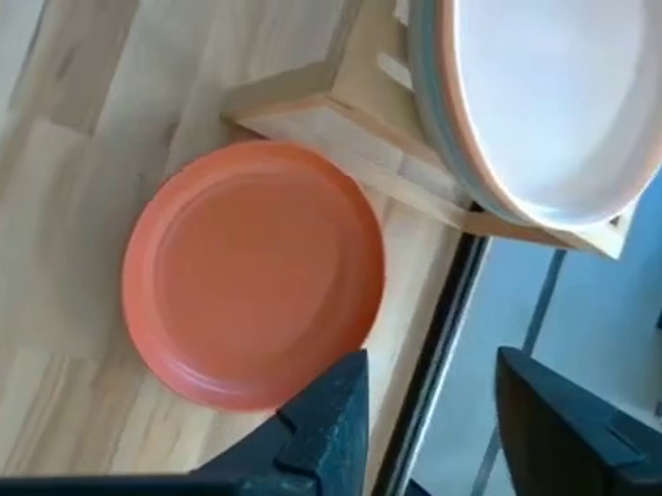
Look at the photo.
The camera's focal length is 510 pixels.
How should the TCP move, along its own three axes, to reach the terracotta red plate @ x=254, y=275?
11.1 centimeters left, then 7.3 centimeters down, then 26.3 centimeters forward.
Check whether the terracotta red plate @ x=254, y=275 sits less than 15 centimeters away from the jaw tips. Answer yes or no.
No.
